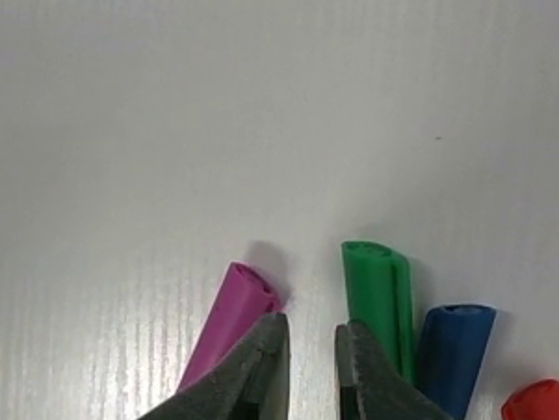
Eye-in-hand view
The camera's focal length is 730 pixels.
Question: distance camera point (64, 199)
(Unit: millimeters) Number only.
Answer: 181

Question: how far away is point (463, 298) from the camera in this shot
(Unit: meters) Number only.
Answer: 0.163

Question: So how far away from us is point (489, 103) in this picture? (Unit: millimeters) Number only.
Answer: 155

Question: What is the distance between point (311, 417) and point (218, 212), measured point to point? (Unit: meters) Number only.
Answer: 0.054

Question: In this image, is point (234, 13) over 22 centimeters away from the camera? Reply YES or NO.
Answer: NO

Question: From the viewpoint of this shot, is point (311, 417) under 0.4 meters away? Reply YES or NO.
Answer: YES

